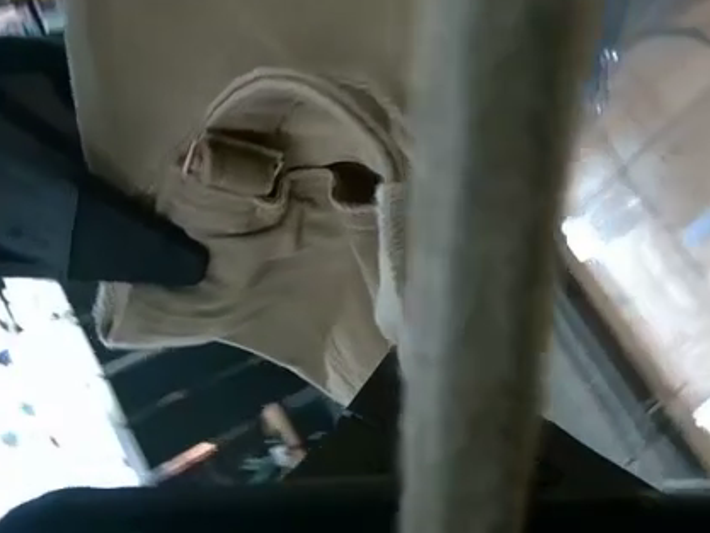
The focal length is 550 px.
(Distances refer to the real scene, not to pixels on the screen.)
Input: how far between the point at (87, 399) and the point at (7, 431)
Tell me briefly.
Output: I'd say 383 mm.
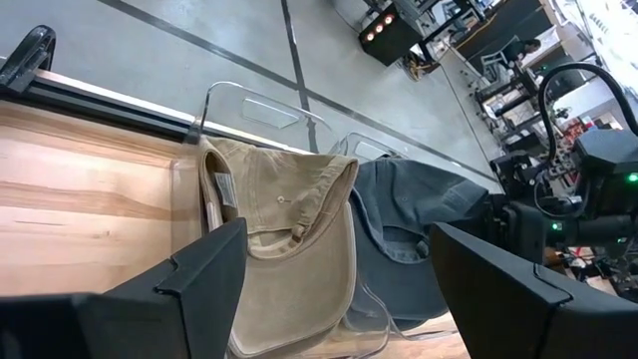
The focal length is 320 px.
Input: how far between the point at (284, 96) and the point at (330, 83)
Tell me briefly.
Output: I'd say 675 mm.
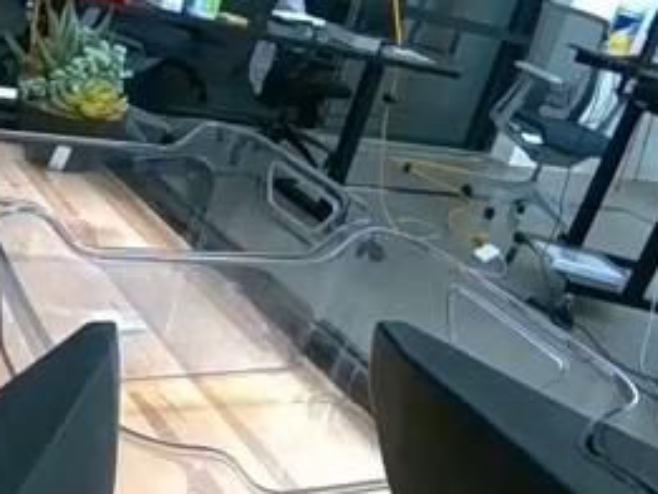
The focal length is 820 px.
Input: how far between the point at (99, 129) and the point at (172, 291)
Tell me briefly.
Output: I'd say 314 mm.
